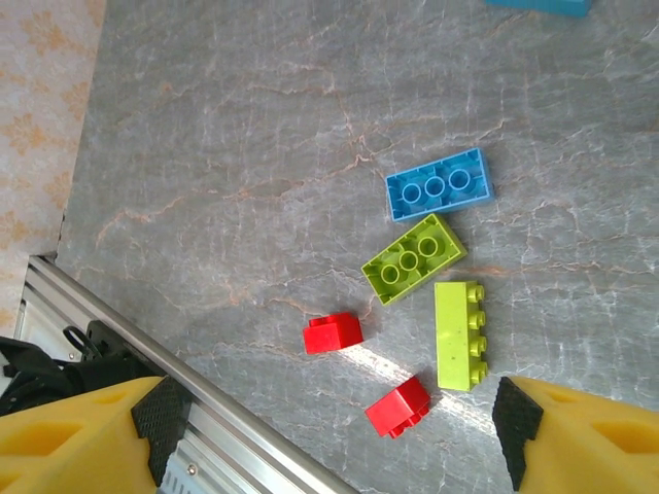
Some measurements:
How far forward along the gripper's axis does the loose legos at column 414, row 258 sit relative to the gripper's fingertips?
174 millimetres
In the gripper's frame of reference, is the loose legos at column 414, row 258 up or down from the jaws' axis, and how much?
down: 57 millimetres
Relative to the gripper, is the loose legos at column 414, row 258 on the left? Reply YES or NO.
NO
